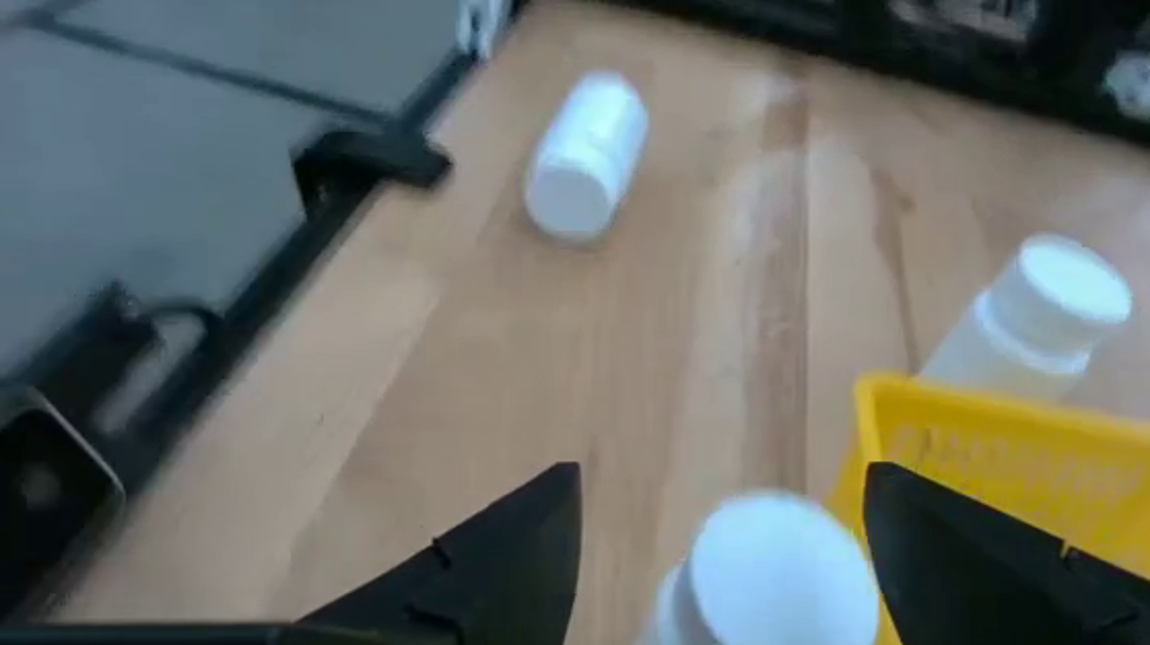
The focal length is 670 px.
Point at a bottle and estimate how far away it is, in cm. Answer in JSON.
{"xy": [1017, 349], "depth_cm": 20.6}
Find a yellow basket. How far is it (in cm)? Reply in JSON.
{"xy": [1136, 487], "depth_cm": 19.1}
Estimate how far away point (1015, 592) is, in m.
0.067
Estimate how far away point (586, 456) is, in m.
0.213
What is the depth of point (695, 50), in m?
0.421
